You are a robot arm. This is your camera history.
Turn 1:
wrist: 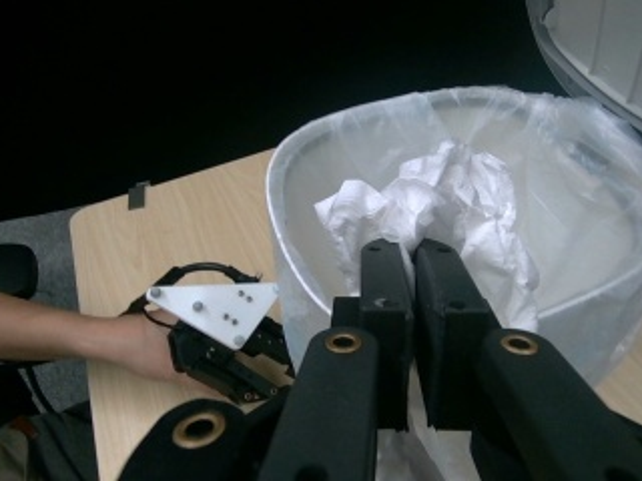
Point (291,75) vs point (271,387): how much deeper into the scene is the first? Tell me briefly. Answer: About 0.97 meters further away.
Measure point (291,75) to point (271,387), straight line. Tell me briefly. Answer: Approximately 1.15 meters.
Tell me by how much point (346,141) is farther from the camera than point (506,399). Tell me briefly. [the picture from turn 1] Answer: 0.23 meters, approximately.
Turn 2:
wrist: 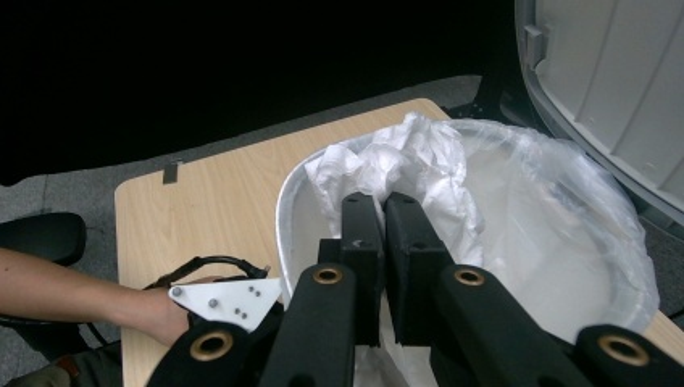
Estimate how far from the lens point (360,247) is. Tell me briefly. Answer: Around 0.08 meters.
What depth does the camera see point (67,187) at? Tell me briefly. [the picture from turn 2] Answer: Depth: 1.43 meters.
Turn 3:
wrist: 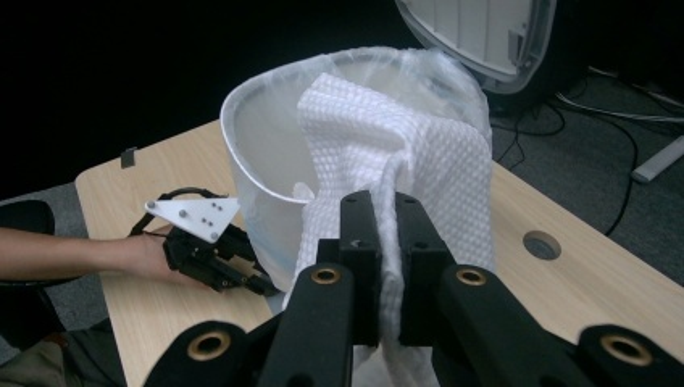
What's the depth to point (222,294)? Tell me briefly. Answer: Maybe 0.44 meters.
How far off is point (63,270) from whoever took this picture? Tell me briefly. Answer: Point (63,270) sits about 0.39 meters away.
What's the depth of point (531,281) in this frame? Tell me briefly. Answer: Roughly 0.44 meters.
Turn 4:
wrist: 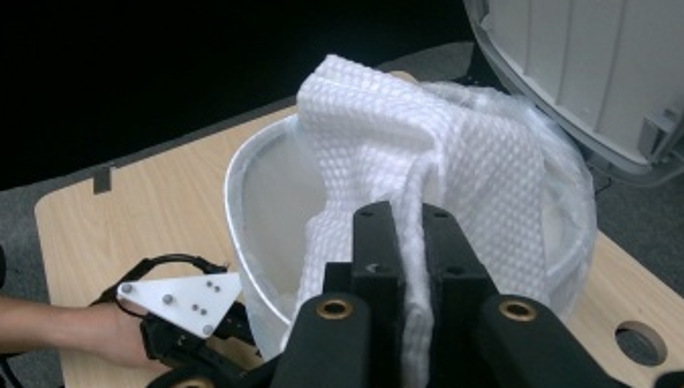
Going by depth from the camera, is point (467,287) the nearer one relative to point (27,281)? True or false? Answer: true
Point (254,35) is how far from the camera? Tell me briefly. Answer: 1.35 meters from the camera.
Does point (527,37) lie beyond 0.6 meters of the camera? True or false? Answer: false
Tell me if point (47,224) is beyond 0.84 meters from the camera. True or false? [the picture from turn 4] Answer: false
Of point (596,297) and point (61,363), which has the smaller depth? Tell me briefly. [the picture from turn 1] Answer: That's point (596,297).
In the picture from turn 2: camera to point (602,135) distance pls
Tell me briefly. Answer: Estimated at 0.22 meters.
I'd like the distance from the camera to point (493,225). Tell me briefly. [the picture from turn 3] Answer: About 0.50 meters.
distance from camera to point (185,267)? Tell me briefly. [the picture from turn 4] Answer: 0.51 meters.
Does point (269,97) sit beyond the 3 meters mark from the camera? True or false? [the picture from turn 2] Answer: false
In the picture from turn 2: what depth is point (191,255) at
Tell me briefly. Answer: Somewhere near 0.47 meters.
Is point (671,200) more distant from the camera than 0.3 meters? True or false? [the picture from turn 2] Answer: false
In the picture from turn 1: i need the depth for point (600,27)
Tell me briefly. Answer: Roughly 0.23 meters from the viewpoint.
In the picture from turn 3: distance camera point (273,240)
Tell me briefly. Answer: Around 0.28 meters.
